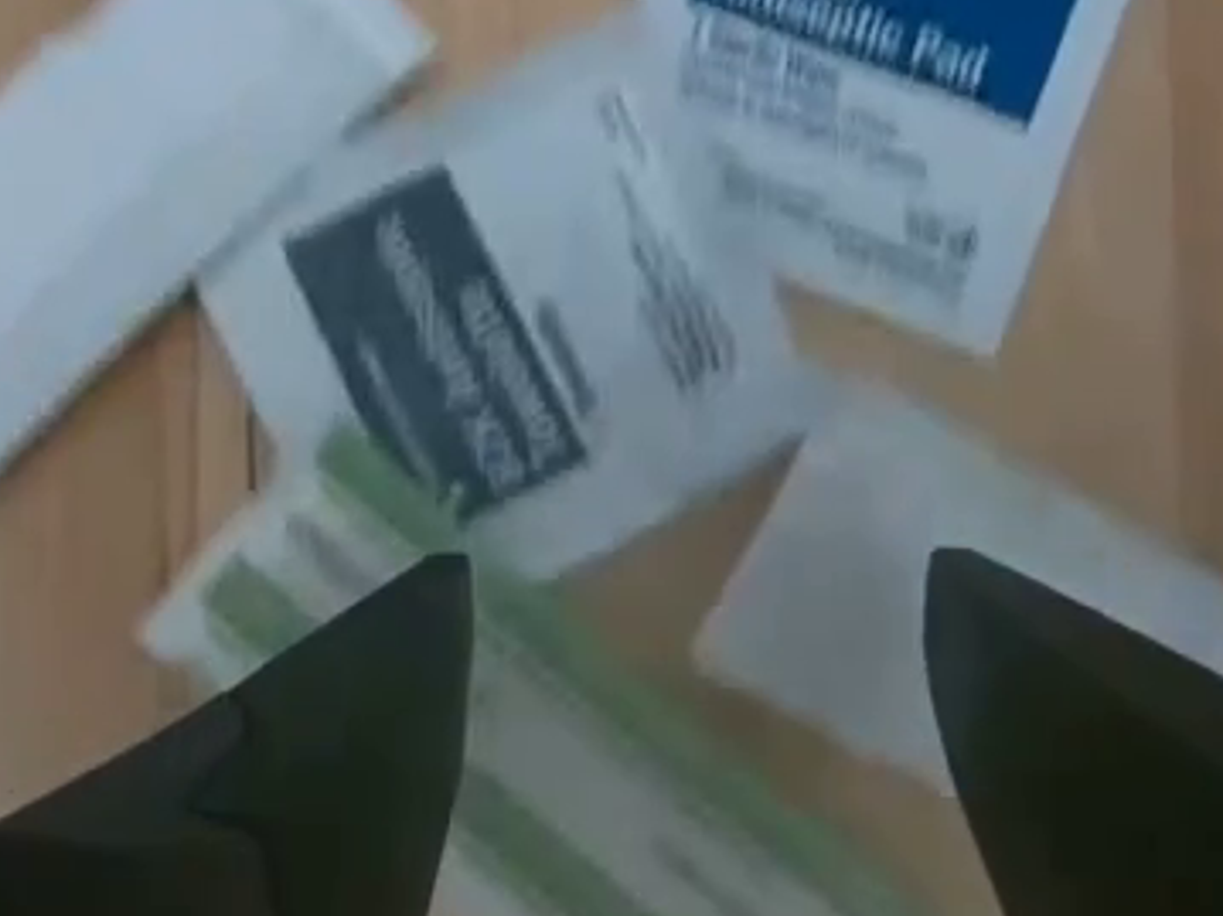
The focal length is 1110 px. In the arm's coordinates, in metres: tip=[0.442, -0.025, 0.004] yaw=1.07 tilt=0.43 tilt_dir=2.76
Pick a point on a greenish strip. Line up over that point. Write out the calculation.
Greenish strip: at (550, 781)
Where the gripper would land: (706, 585)
Gap right in the image ~ -0.016 m
Gap up in the image ~ -0.020 m
Image right, in the arm's axes = (cos(yaw), sin(yaw)) = (cos(1.07), sin(1.07)) = (0.480, 0.877)
Image up, in the arm's axes = (-sin(yaw), cos(yaw)) = (-0.877, 0.480)
Move = gap right * image right + gap up * image up = -0.016 * (0.480, 0.877) + (-0.020) * (-0.877, 0.480) = (0.010, -0.024) m
Goal = tip + move = (0.442, -0.025) + (0.010, -0.024) = (0.452, -0.049) m
Distance to move = sqrt(0.010**2 + (-0.024)**2) = 0.026 m
Lined up before moving (within 0.02 m)? 0.026 >= 0.02, so no
